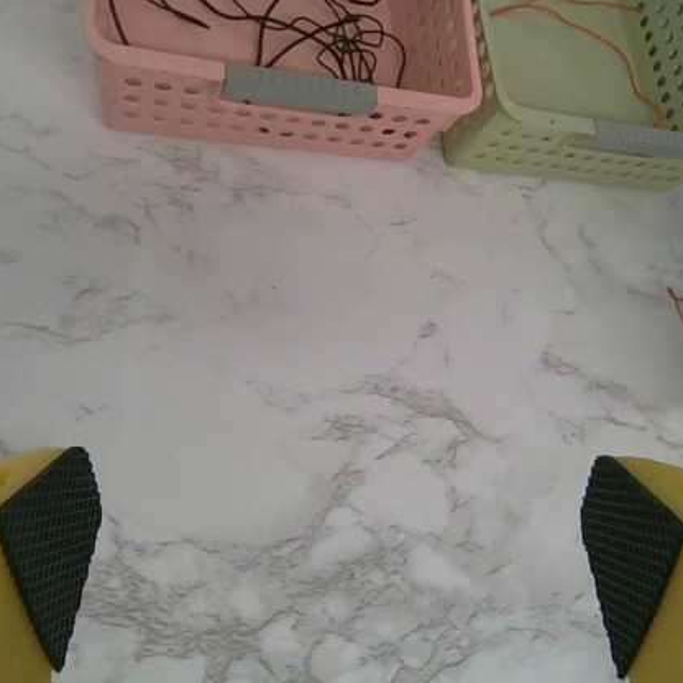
How much should the end effector move right or left, up or down, and forward or back to get to the pink basket at (161, 82) (millimetres)?
Left 94mm / up 5mm / forward 263mm.
